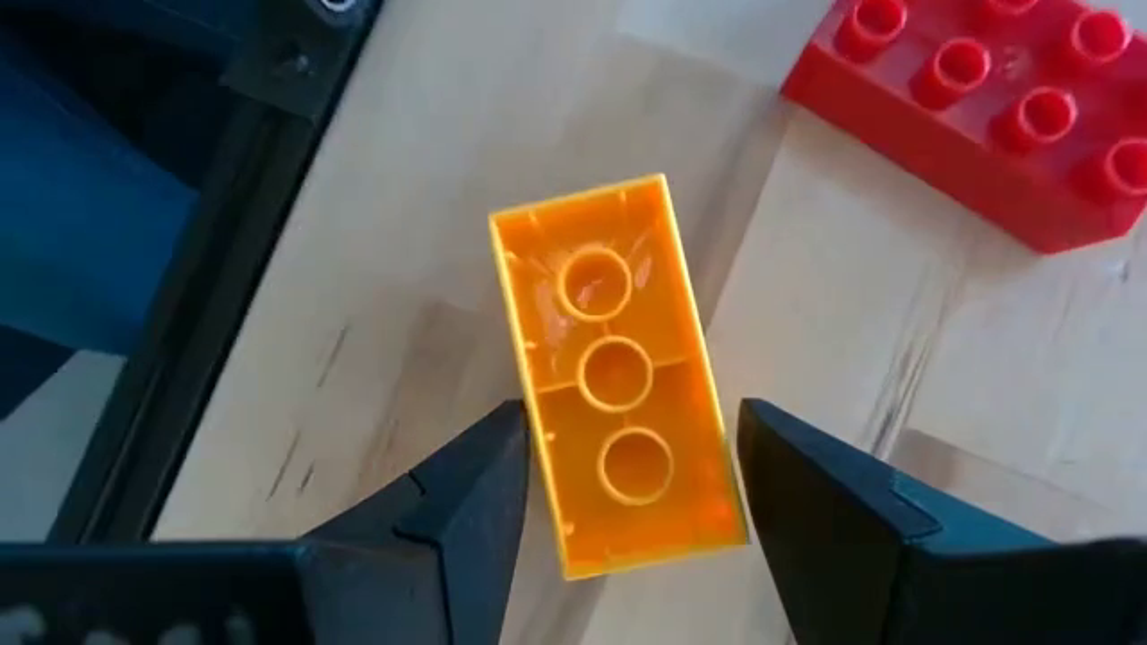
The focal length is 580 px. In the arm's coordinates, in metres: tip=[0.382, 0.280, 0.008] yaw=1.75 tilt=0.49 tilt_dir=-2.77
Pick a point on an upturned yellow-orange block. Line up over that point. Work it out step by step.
Upturned yellow-orange block: at (615, 375)
Where the gripper would land: (639, 422)
Gap right in the picture ≈ -0.004 m
Gap up in the picture ≈ 0.008 m
Picture right, in the arm's axes = (cos(yaw), sin(yaw)) = (cos(1.75), sin(1.75)) = (-0.178, 0.984)
Picture up, in the arm's axes = (-sin(yaw), cos(yaw)) = (-0.984, -0.178)
Move = gap right × picture right + gap up × picture up = -0.004 × (-0.178, 0.984) + 0.008 × (-0.984, -0.178) = (-0.007, -0.005) m
Goal = tip + move = (0.382, 0.280) + (-0.007, -0.005) = (0.375, 0.275) m
Distance to move = √((-0.007)² + (-0.005)²) = 0.009 m
Lined up to begin with (within 0.02 m)? 0.009 < 0.02, so yes
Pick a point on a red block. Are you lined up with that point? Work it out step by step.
Red block: at (999, 99)
Where the gripper would land: (639, 422)
Gap right in the picture ≈ 0.063 m
Gap up in the picture ≈ 0.056 m
Picture right, in the arm's axes = (cos(yaw), sin(yaw)) = (cos(1.75), sin(1.75)) = (-0.178, 0.984)
Picture up, in the arm's axes = (-sin(yaw), cos(yaw)) = (-0.984, -0.178)
Move = gap right × picture right + gap up × picture up = 0.063 × (-0.178, 0.984) + 0.056 × (-0.984, -0.178) = (-0.066, 0.052) m
Goal = tip + move = (0.382, 0.280) + (-0.066, 0.052) = (0.316, 0.332) m
Distance to move = √((-0.066)² + 0.052²) = 0.084 m
Lined up (within 0.02 m)? 0.084 ≥ 0.02, so no
